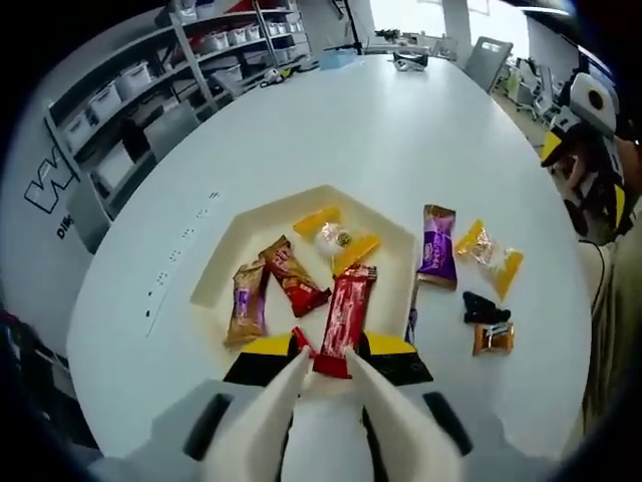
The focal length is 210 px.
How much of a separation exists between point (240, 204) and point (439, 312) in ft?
0.935

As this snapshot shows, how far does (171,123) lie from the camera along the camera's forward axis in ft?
3.664

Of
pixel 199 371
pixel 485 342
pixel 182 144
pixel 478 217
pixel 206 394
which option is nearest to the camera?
pixel 206 394

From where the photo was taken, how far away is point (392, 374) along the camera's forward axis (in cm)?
6.6

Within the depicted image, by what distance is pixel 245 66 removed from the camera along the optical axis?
2.204 m

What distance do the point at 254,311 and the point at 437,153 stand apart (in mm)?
319

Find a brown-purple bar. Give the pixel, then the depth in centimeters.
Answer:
[247, 301], 17.1 centimeters

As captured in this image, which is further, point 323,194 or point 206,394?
point 323,194

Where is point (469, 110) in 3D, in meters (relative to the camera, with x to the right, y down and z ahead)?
(0.347, -0.311, 0.347)

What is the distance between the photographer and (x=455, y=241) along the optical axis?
184 millimetres

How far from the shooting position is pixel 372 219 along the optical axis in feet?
0.623

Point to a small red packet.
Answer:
(301,339)

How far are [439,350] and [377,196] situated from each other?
0.178 meters

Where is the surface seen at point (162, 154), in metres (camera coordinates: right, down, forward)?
(-1.253, -0.665, 1.164)

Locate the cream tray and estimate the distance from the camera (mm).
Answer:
[251,226], 231 mm

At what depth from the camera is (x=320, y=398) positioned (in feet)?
0.440

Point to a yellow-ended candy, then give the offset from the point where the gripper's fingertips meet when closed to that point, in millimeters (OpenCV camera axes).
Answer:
(336, 239), offset (13, -52, 65)

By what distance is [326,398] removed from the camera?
13.3 centimetres

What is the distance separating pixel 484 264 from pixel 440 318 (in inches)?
2.63

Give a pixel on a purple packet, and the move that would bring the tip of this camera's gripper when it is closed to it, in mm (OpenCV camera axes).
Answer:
(437, 246), offset (104, -45, 47)

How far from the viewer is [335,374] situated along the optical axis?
134 millimetres

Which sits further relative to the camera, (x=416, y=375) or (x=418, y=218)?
(x=418, y=218)

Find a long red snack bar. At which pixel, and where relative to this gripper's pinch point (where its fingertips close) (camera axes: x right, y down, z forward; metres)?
(344, 316), offset (0.017, 0.007, 0.027)
